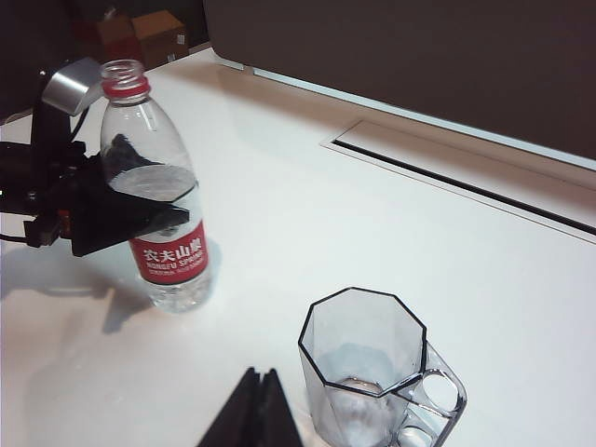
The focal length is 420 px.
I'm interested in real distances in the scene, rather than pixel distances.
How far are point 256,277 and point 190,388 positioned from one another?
0.434 ft

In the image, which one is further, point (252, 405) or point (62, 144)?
point (62, 144)

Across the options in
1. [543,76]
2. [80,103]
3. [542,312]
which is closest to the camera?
[80,103]

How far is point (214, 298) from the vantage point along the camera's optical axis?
0.428 m

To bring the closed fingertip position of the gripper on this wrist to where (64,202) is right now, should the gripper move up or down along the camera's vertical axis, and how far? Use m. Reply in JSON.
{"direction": "up", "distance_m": 0.052}

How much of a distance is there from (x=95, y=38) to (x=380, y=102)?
2319 mm

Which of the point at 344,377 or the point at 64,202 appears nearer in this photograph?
the point at 64,202

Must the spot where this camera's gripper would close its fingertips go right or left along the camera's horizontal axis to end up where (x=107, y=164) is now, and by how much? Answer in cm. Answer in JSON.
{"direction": "left", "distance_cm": 13.6}

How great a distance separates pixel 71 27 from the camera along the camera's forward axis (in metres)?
2.246

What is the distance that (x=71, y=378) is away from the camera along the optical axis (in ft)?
1.197

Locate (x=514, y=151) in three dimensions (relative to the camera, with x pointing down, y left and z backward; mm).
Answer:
(-103, -308, -621)

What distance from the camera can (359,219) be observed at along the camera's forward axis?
51.6 centimetres

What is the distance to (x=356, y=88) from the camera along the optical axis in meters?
0.735

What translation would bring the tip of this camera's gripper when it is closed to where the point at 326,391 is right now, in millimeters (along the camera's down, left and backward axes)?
(63, -23, -156)

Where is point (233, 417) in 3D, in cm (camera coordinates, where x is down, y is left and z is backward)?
(3.7, 1.3, -8.1)

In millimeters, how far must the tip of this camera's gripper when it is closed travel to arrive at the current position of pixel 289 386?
275

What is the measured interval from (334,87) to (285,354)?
1.745 feet

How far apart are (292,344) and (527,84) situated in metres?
0.452

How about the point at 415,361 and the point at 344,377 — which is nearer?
the point at 415,361

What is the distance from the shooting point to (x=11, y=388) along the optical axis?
35.9 cm

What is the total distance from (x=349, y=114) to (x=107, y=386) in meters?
0.558

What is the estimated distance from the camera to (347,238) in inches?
19.29

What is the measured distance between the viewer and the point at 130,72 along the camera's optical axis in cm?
30.3

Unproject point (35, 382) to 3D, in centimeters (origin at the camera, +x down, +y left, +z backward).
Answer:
(13.7, 22.9, -36.3)

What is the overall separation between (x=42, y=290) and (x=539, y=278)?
51.4 cm

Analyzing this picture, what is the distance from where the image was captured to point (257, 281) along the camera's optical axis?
1.454ft

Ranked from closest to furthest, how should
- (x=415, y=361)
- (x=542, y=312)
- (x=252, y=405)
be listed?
1. (x=252, y=405)
2. (x=415, y=361)
3. (x=542, y=312)
